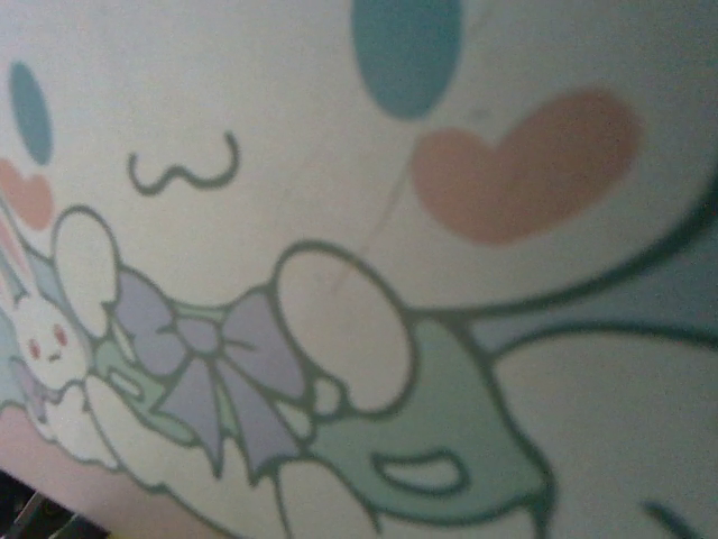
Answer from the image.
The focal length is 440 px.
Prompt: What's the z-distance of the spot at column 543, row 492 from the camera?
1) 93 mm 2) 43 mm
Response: 2

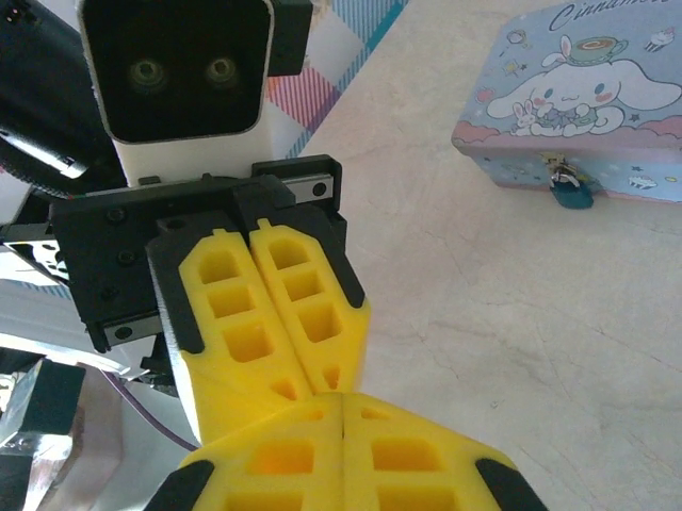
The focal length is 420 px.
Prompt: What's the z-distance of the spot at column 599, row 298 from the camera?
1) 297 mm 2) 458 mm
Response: 1

